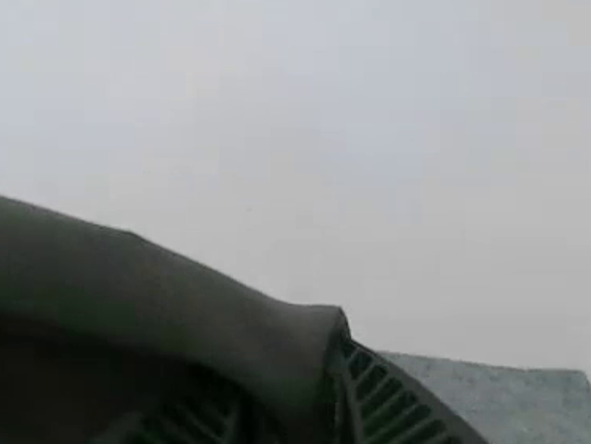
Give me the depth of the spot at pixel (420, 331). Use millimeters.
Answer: 702 millimeters
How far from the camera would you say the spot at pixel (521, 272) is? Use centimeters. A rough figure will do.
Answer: 68 centimeters
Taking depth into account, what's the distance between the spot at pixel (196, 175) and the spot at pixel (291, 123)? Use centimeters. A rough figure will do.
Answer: 9 centimeters
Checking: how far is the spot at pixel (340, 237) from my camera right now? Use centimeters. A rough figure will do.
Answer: 65 centimeters
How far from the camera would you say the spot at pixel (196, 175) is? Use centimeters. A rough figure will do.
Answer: 61 centimeters
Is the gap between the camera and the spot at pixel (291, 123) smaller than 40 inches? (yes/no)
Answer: Yes
